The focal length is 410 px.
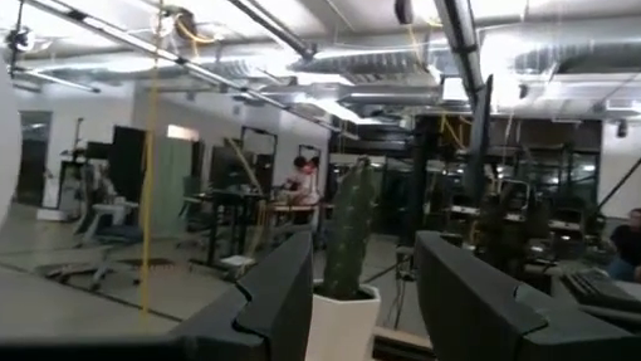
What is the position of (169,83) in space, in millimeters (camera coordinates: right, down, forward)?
(-2170, -1389, 5794)

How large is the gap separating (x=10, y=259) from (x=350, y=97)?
179.50 inches

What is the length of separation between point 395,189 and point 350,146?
0.870 metres

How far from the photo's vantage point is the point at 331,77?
5.658 meters

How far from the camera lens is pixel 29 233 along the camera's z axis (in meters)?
5.479

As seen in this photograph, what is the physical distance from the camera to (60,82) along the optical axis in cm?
556.6

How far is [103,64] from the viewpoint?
5.538m

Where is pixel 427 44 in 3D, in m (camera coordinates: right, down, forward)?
(1.280, -1.617, 4.792)

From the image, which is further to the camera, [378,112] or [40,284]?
[378,112]

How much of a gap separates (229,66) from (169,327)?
12.331 feet

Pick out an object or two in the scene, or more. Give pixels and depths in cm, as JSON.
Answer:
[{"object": "cactus", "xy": [347, 245], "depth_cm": 69.2}]

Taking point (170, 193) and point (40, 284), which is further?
point (170, 193)

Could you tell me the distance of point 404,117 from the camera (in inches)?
221.41

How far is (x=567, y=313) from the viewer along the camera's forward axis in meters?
0.061

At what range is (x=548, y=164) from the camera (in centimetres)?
494.9

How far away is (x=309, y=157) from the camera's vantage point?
5784 mm

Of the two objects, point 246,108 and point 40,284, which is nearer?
point 40,284

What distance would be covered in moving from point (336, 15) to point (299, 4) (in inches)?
17.44
